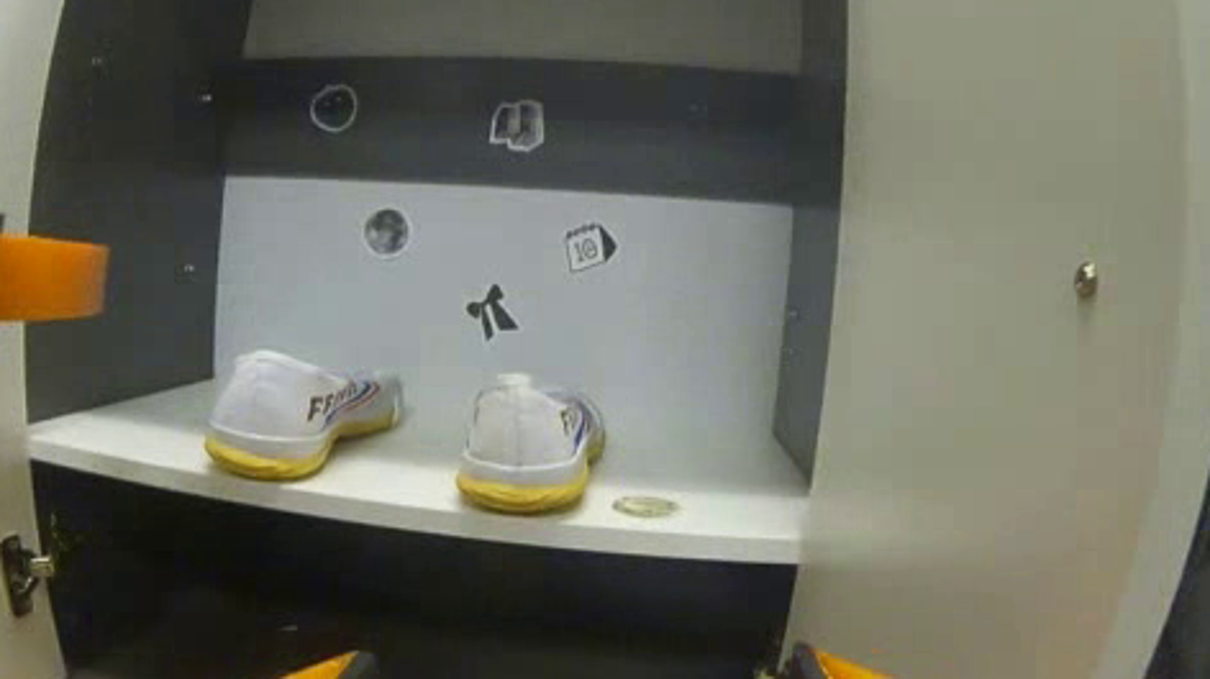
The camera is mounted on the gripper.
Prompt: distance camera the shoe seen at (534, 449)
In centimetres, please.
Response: 40.4 centimetres.

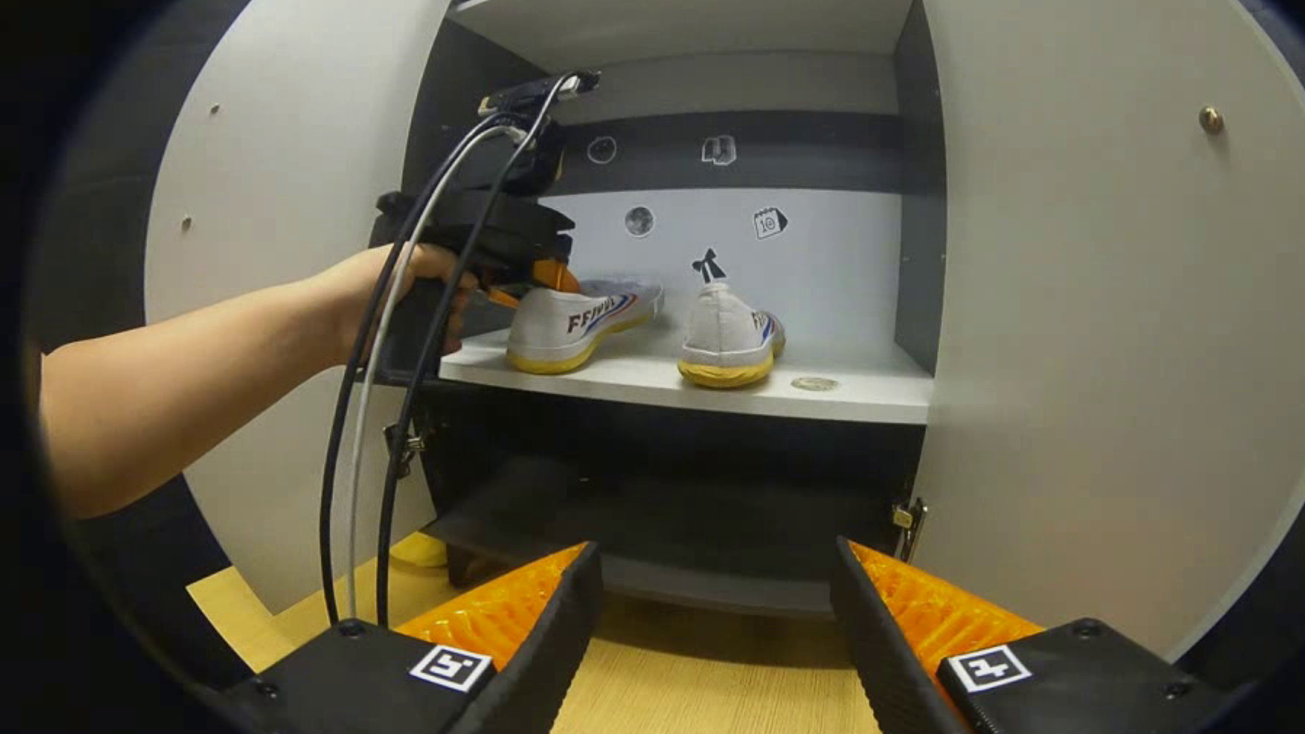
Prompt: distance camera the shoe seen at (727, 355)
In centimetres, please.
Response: 32.3 centimetres.

